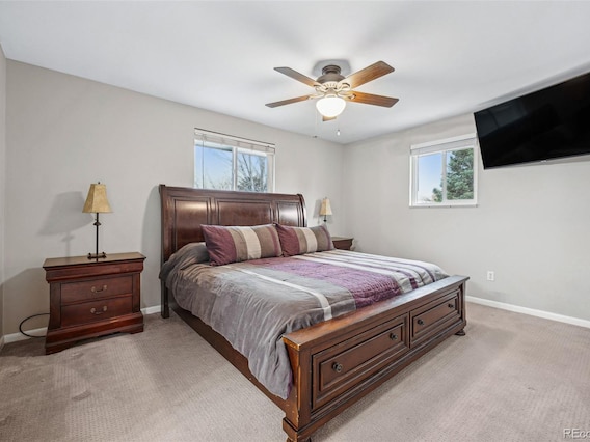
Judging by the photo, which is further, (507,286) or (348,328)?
(507,286)

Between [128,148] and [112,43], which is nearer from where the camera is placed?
[112,43]

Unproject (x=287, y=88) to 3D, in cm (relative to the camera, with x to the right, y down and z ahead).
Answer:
(-8, -142, 307)

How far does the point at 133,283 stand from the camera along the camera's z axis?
2740 mm

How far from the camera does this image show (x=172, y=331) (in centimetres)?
280

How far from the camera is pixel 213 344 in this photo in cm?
237

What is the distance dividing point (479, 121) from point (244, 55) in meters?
2.78

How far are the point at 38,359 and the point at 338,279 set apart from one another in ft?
7.85

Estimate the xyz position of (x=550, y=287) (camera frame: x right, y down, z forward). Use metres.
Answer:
(2.82, 0.74, 3.13)

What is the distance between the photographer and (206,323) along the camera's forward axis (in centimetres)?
229

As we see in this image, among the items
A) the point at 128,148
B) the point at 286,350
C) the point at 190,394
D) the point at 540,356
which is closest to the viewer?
the point at 286,350

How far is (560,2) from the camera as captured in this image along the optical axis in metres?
1.79

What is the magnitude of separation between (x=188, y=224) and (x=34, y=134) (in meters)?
1.60

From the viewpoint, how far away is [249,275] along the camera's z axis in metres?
2.31

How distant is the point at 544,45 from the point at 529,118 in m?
0.94

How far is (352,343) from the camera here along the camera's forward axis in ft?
5.57

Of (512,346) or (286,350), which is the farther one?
(512,346)

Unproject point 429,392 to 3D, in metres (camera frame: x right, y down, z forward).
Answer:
(0.87, 1.11, 1.84)

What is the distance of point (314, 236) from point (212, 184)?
1539 millimetres

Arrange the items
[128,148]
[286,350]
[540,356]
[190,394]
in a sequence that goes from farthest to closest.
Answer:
[128,148] → [540,356] → [190,394] → [286,350]

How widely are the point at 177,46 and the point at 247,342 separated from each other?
7.69 feet

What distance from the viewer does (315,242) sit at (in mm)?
3656

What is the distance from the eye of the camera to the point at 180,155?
11.6ft
